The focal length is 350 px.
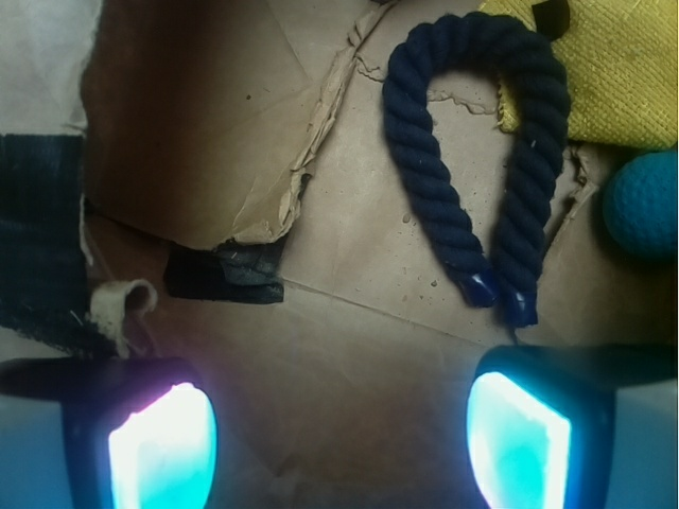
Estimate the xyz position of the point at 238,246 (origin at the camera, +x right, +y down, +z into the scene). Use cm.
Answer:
(-3.4, -0.5, 14.2)

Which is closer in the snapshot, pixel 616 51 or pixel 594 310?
pixel 616 51

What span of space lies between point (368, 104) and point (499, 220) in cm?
7.0

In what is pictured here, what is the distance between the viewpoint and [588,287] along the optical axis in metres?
0.135

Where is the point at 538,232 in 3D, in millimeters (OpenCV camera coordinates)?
(80, -10, 127)

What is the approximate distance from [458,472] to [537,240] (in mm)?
101

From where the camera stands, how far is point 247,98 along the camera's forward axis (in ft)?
0.465

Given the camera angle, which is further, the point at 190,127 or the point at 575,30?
the point at 190,127

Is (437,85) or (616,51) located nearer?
(616,51)

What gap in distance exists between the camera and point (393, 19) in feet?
0.458

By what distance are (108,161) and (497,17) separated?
0.531ft

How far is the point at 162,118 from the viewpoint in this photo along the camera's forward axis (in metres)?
0.142

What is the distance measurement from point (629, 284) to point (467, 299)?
0.218ft

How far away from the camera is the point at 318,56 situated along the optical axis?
14.1 centimetres

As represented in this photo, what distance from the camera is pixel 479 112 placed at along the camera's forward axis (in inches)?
5.43

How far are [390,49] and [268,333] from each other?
12.7 cm

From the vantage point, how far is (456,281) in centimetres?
13.9

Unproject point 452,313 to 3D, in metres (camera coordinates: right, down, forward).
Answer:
(0.053, 0.022, 0.143)

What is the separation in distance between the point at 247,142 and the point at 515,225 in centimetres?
11.0

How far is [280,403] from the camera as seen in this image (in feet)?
0.468

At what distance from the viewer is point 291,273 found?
0.468 feet
